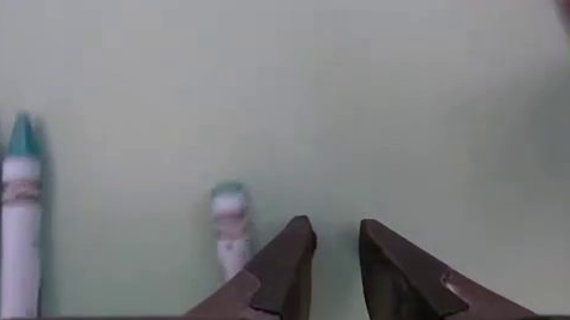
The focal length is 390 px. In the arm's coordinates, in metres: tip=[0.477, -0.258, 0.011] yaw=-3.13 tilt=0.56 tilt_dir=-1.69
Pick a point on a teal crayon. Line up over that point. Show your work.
Teal crayon: at (21, 234)
Where the gripper would land: (329, 239)
Gap right in the image ≈ -0.085 m
Gap up in the image ≈ 0.001 m
Image right, in the arm's axes = (cos(yaw), sin(yaw)) = (cos(-3.13), sin(-3.13)) = (-1.000, -0.012)
Image up, in the arm's axes = (-sin(yaw), cos(yaw)) = (0.012, -1.000)
Move = gap right * image right + gap up * image up = -0.085 * (-1.000, -0.012) + 0.001 * (0.012, -1.000) = (0.085, 0.000) m
New position = tip + move = (0.477, -0.258) + (0.085, 0.000) = (0.562, -0.258) m
Distance to move = sqrt(0.085^2 + 0.000^2) = 0.085 m
Lined up before the move (within 0.02 m)? 0.085 >= 0.02, so no
